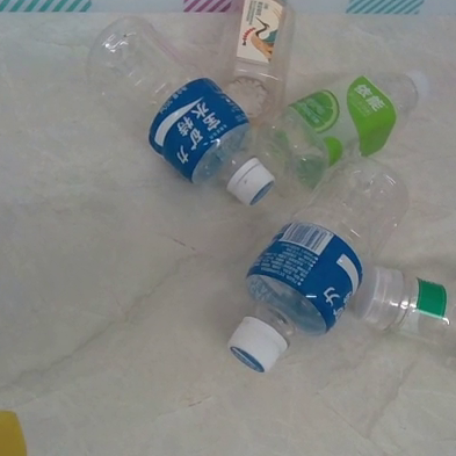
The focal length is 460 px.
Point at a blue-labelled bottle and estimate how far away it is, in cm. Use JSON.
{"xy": [304, 277], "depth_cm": 26.3}
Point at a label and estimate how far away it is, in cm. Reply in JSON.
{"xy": [198, 115], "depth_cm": 31.0}
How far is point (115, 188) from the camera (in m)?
0.35
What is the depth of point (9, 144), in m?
0.35
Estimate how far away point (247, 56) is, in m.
0.34
